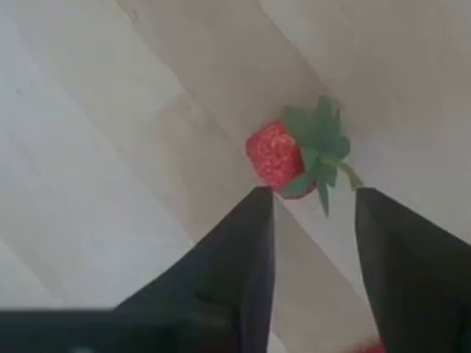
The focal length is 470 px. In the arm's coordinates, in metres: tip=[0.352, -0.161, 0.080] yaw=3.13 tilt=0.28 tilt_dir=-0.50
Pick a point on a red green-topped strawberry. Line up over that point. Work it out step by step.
Red green-topped strawberry: pixel (296, 148)
Going straight down, the gripper lands at: (345, 139)
Offset right in the picture ~ -0.015 m
Offset up in the picture ~ 0.001 m
Picture right, in the arm's axes = (cos(yaw), sin(yaw)) = (cos(3.13), sin(3.13)) = (-1.000, 0.012)
Picture up, in the arm's axes = (-sin(yaw), cos(yaw)) = (-0.012, -1.000)
Move = offset right * picture right + offset up * picture up = -0.015 * (-1.000, 0.012) + 0.001 * (-0.012, -1.000) = (0.015, -0.001) m
New position = tip + move = (0.352, -0.161) + (0.015, -0.001) = (0.367, -0.162) m
Length of the move = sqrt(0.015**2 + (-0.001)**2) = 0.015 m
Lined up already (within 0.02 m)? 0.015 < 0.02, so yes
